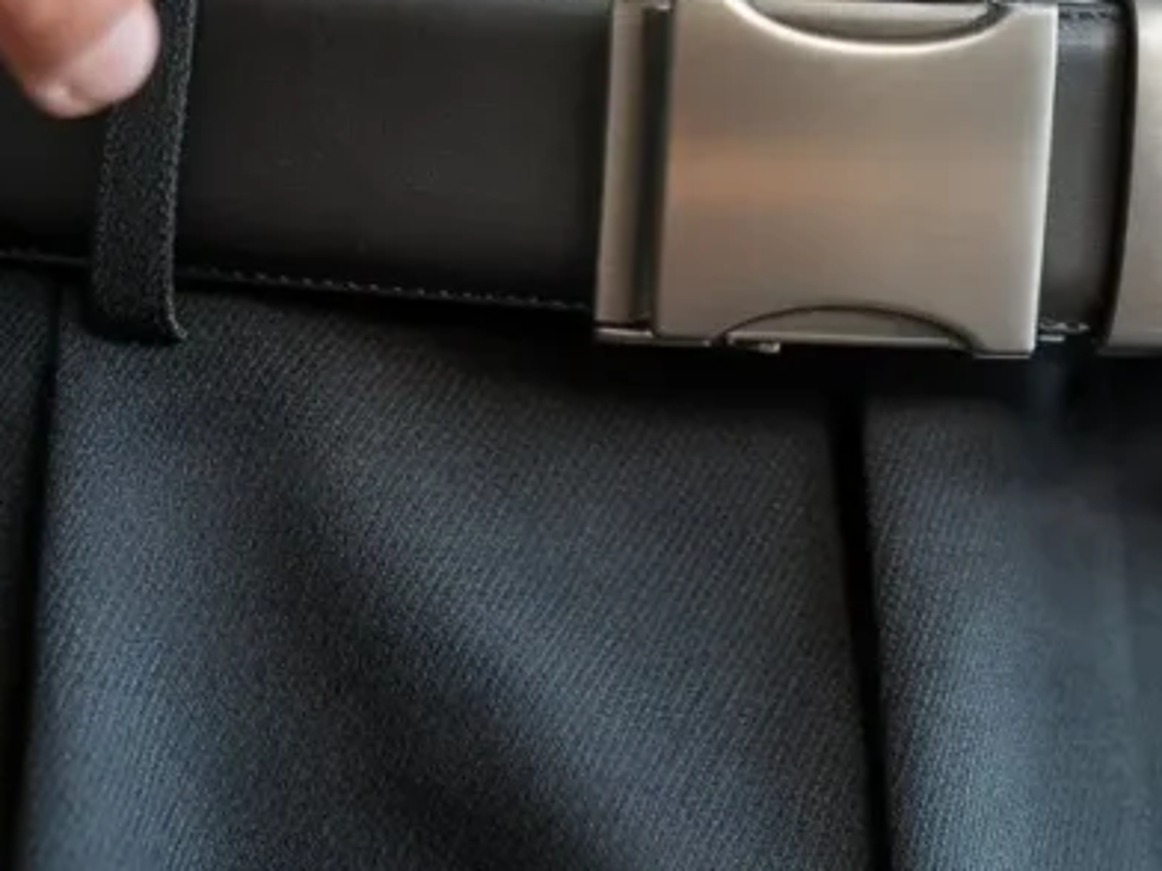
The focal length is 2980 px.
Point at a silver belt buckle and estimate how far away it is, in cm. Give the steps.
Location: (825, 164)
Edge pixels: (609, 158), (1050, 170)
Apparent size = √((1050 - 609)² + (170 - 158)²) = 441 px
True size ≈ 4.5 cm
Distance = focal length · true size / apparent size = 2980 · 4.5 / 441 = 30.4 cm
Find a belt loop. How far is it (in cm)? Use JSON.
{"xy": [146, 182], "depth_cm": 30.2}
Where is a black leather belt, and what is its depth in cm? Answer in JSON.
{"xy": [647, 140], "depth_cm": 30.2}
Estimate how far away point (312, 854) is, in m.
0.310
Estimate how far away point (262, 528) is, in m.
0.314
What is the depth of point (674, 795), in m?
0.312
